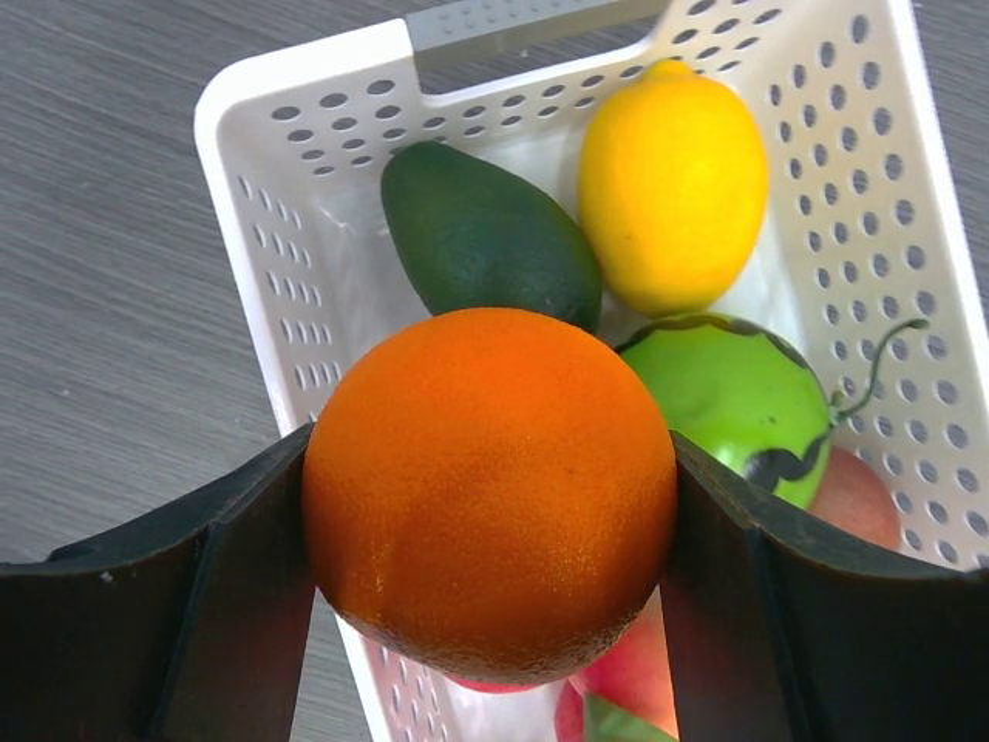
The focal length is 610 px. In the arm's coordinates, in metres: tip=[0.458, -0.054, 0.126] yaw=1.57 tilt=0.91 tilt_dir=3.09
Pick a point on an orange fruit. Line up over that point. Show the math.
Orange fruit: at (489, 470)
Spot straight below the gripper: (485, 442)
Offset right in the image ~ -0.003 m
Offset up in the image ~ 0.000 m
Image right, in the arm's axes = (cos(yaw), sin(yaw)) = (cos(1.57), sin(1.57)) = (0.001, 1.000)
Image up, in the arm's axes = (-sin(yaw), cos(yaw)) = (-1.000, 0.001)
Move = offset right * image right + offset up * image up = -0.003 * (0.001, 1.000) + 0.000 * (-1.000, 0.001) = (0.000, -0.003) m
New position = tip + move = (0.458, -0.054) + (0.000, -0.003) = (0.458, -0.057) m
Length of the move = sqrt(0.000**2 + (-0.003)**2) = 0.003 m
Lined up before moving (within 0.02 m)? 0.003 < 0.02, so yes
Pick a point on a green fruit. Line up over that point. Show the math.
Green fruit: at (482, 240)
Spot straight below the gripper: (485, 442)
Offset right in the image ~ 0.001 m
Offset up in the image ~ 0.061 m
Image right, in the arm's axes = (cos(yaw), sin(yaw)) = (cos(1.57), sin(1.57)) = (0.001, 1.000)
Image up, in the arm's axes = (-sin(yaw), cos(yaw)) = (-1.000, 0.001)
Move = offset right * image right + offset up * image up = 0.001 * (0.001, 1.000) + 0.061 * (-1.000, 0.001) = (-0.061, 0.001) m
New position = tip + move = (0.458, -0.054) + (-0.061, 0.001) = (0.397, -0.053) m
Length of the move = sqrt((-0.061)**2 + 0.001**2) = 0.061 m
Lined up before moving (within 0.02 m)? 0.061 >= 0.02, so no
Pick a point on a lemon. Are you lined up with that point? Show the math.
Lemon: at (674, 163)
Spot straight below the gripper: (485, 442)
Offset right in the image ~ 0.064 m
Offset up in the image ~ 0.088 m
Image right, in the arm's axes = (cos(yaw), sin(yaw)) = (cos(1.57), sin(1.57)) = (0.001, 1.000)
Image up, in the arm's axes = (-sin(yaw), cos(yaw)) = (-1.000, 0.001)
Move = offset right * image right + offset up * image up = 0.064 * (0.001, 1.000) + 0.088 * (-1.000, 0.001) = (-0.088, 0.064) m
New position = tip + move = (0.458, -0.054) + (-0.088, 0.064) = (0.370, 0.010) m
Length of the move = sqrt((-0.088)**2 + 0.064**2) = 0.109 m
Lined up (within 0.02 m)? 0.109 >= 0.02, so no
